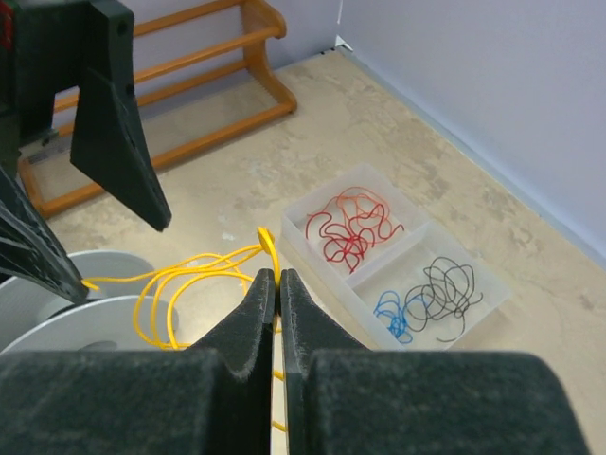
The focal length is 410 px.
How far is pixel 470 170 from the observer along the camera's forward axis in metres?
0.749

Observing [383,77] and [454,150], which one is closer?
[454,150]

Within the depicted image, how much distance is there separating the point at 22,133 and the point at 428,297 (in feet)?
1.712

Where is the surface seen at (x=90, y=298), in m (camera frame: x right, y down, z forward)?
(-0.232, 0.077, 0.434)

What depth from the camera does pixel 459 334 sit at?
56.0cm

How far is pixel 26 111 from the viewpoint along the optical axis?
198mm

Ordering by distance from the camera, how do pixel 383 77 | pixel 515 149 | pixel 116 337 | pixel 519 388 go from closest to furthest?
pixel 519 388
pixel 116 337
pixel 515 149
pixel 383 77

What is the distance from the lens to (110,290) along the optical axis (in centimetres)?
45.0

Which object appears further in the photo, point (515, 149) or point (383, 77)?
point (383, 77)

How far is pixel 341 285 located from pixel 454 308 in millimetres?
165

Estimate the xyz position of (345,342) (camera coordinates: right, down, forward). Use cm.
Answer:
(0.8, 2.3, 8.1)

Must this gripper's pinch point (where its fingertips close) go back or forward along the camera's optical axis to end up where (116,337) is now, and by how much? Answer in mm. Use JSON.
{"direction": "forward", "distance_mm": 254}

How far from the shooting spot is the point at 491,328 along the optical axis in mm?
576

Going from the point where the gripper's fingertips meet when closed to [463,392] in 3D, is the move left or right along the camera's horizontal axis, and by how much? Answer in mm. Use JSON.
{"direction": "right", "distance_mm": 22}

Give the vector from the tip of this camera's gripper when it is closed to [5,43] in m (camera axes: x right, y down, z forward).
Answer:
(-0.117, -0.096, 0.019)

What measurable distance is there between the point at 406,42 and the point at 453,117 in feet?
0.572

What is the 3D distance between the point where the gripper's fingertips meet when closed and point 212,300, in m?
0.455

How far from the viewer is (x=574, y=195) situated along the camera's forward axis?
2.199ft

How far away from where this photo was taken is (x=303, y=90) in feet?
2.819

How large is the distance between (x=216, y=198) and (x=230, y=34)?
13.88 inches

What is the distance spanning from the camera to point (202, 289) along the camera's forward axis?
23.15 inches

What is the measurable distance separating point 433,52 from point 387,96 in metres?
0.119

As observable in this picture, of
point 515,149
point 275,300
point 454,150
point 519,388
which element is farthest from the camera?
point 454,150

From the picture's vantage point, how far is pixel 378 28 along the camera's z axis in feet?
2.845

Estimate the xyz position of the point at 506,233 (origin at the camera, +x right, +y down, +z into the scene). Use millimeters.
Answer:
(324, 10, 672)

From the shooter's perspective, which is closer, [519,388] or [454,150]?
[519,388]

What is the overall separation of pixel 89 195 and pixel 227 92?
1.150 feet
